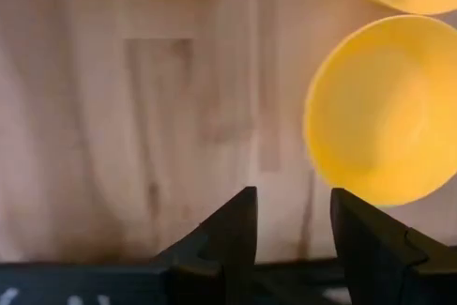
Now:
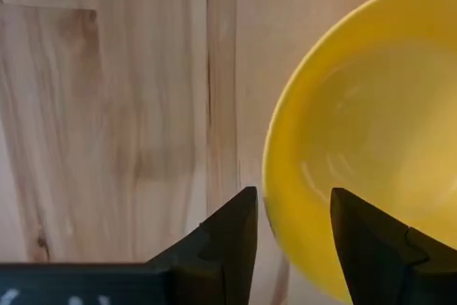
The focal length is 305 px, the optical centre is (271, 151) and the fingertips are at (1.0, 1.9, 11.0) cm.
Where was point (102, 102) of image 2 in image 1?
[195, 95]
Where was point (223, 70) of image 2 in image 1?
[268, 70]
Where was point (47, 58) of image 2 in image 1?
[162, 72]
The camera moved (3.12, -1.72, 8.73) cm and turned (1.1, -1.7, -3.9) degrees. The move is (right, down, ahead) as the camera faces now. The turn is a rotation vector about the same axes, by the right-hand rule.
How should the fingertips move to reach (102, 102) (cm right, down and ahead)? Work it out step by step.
Match in image 1: (195, 95)
Lens distortion: small
Corrected for the turn = (195, 95) rotated by (-1.1, 1.7, 3.9) degrees = (209, 97)
Disparity in x = 209 - 102 = 107 px
Pixels from centre = 209 - 271 = -62 px
Depth = (focal length * move right - pixels from centre * move ahead) / disparity = (305 * 3.12 - (-62) * 8.73) / 107 = (951.6 - (-541.26)) / 107 = 1492.86 / 107 = 14.0 cm
Right of the camera = (x - centre x) * depth / focal length = (102 - 271) * 14.0 / 305 = -7.8 cm
Down from the camera = (y - centre y) * depth / focal length = (102 - 151) * 14.0 / 305 = -2.2 cm
From the fingertips = (right, down, depth) - fingertips = (-7.8, -2.2, 14.0) - (1.0, 1.9, 11.0) = (-8.8, -4.1, 3.0) cm
Between the fingers? no
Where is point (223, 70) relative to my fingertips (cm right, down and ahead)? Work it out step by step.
Match in image 1: (268, 70)
Lens distortion: small
Corrected for the turn = (268, 70) rotated by (-1.1, 1.7, 3.9) degrees = (282, 76)
Disparity in x = 282 - 223 = 59 px
Pixels from centre = 282 - 271 = 11 px
Depth = (focal length * move right - pixels from centre * move ahead) / disparity = (305 * 3.12 - 11 * 8.73) / 59 = (951.6 - 96.03) / 59 = 855.57 / 59 = 14.5 cm
Right of the camera = (x - centre x) * depth / focal length = (223 - 271) * 14.5 / 305 = -2.3 cm
Down from the camera = (y - centre y) * depth / focal length = (70 - 151) * 14.5 / 305 = -3.9 cm
From the fingertips = (right, down, depth) - fingertips = (-2.3, -3.9, 14.5) - (1.0, 1.9, 11.0) = (-3.3, -5.8, 3.5) cm
Between the fingers? no
